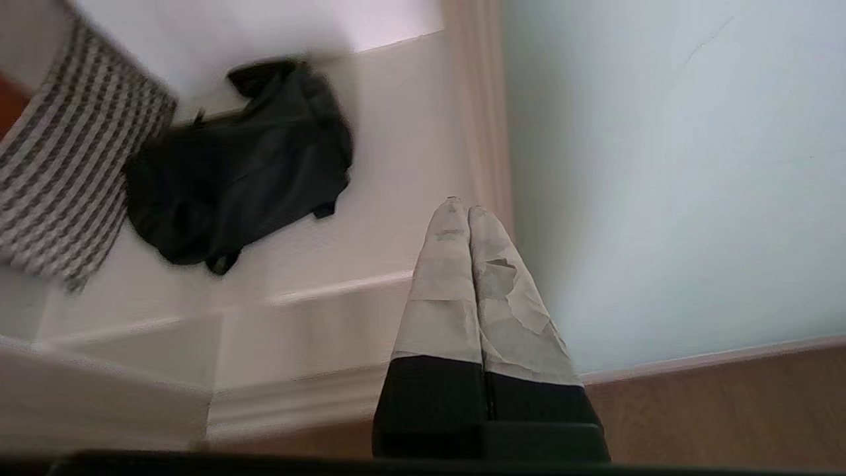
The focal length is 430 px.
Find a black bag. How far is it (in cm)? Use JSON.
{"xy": [239, 172], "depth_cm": 57.3}
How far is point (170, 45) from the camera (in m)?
0.724
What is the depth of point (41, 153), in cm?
58.8
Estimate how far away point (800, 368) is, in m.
0.895
